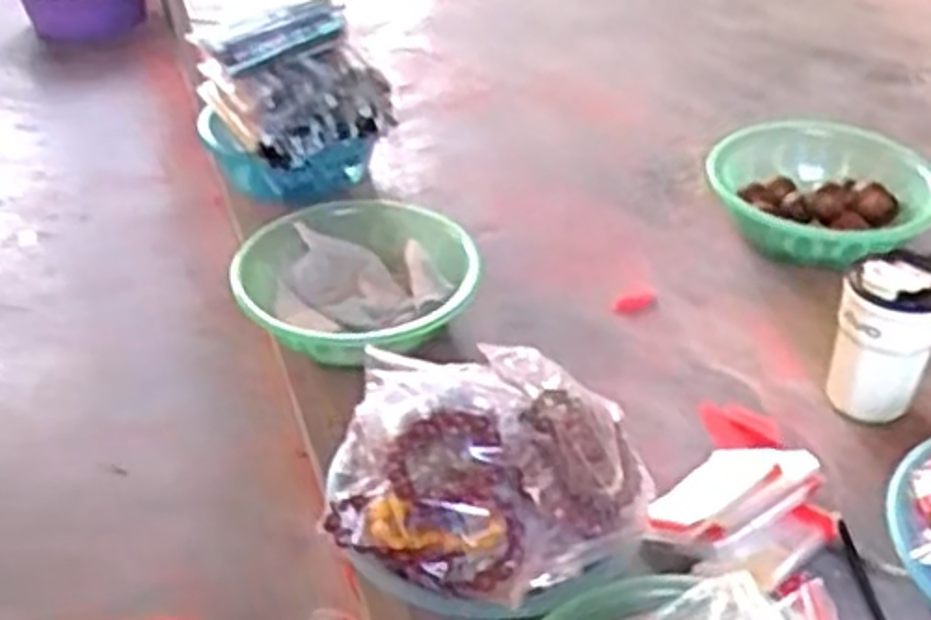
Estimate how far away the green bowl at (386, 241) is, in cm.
110.1
